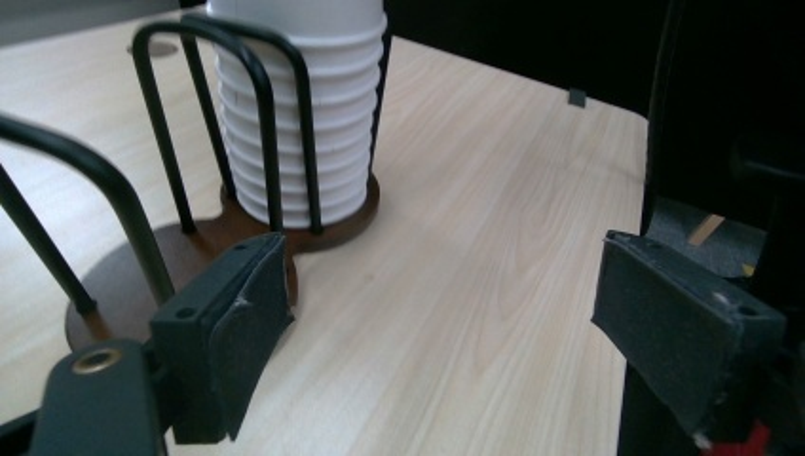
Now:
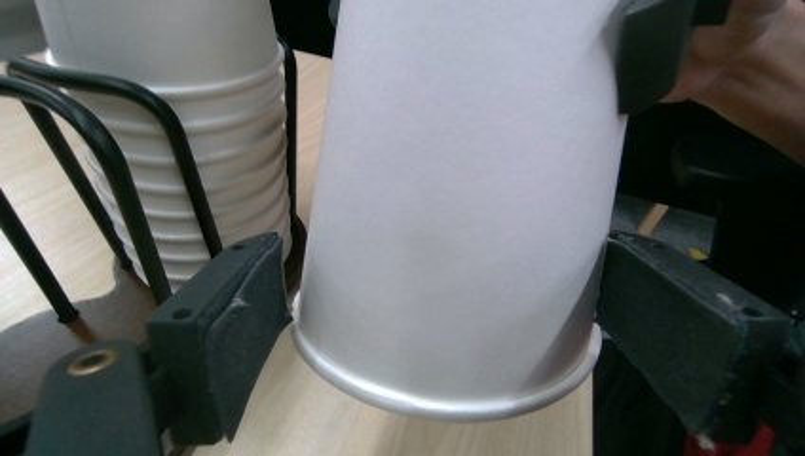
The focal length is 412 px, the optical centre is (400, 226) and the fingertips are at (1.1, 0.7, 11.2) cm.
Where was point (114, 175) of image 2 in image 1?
[264, 109]
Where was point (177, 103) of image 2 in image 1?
[306, 52]
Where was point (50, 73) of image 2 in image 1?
[212, 20]
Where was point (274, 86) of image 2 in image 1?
[376, 48]
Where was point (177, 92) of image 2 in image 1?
[308, 43]
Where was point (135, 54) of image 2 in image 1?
[283, 8]
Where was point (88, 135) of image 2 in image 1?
[251, 70]
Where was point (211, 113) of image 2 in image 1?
[330, 64]
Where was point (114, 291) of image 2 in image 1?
[220, 216]
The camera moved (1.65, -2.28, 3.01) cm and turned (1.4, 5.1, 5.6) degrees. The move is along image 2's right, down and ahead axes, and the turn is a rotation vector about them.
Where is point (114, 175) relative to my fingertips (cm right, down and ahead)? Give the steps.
Match in image 1: (264, 109)
Lens distortion: small
Without the rotation = (264, 109) rotated by (-1.4, -5.1, -5.6) degrees = (212, 132)
Parallax in x = 212 − 114 = 98 px
Pixels from centre = 212 − 400 = -188 px
Depth = (focal length × move right − pixels from centre × move ahead) ÷ parallax = (412 × 1.65 − (-188) × 3.01) ÷ 98 = (679.8 − (-565.88)) ÷ 98 = 1245.68 ÷ 98 = 12.7 cm
Right of the camera = (x − centre x) × depth ÷ focal length = (114 − 400) × 12.7 ÷ 412 = -8.8 cm
Down from the camera = (y − centre y) × depth ÷ focal length = (175 − 226) × 12.7 ÷ 412 = -1.6 cm
From the fingertips = (right, down, depth) − fingertips = (-8.8, -1.6, 12.7) − (1.1, 0.7, 11.2) = (-9.9, -2.3, 1.5) cm
Would closing now pinch that exact spot? no
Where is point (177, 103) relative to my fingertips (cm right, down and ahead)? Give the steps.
Match in image 1: (306, 52)
Lens distortion: small
Without the rotation = (306, 52) rotated by (-1.4, -5.1, -5.6) degrees = (251, 71)
Parallax in x = 251 − 177 = 74 px
Pixels from centre = 251 − 400 = -149 px
Depth = (focal length × move right − pixels from centre × move ahead) ÷ parallax = (412 × 1.65 − (-149) × 3.01) ÷ 74 = (679.8 − (-448.49)) ÷ 74 = 1128.29 ÷ 74 = 15.2 cm
Right of the camera = (x − centre x) × depth ÷ focal length = (177 − 400) × 15.2 ÷ 412 = -8.2 cm
Down from the camera = (y − centre y) × depth ÷ focal length = (103 − 226) × 15.2 ÷ 412 = -4.5 cm
From the fingertips = (right, down, depth) − fingertips = (-8.2, -4.5, 15.2) − (1.1, 0.7, 11.2) = (-9.3, -5.2, 4.0) cm
Would closing now pinch that exact spot? no
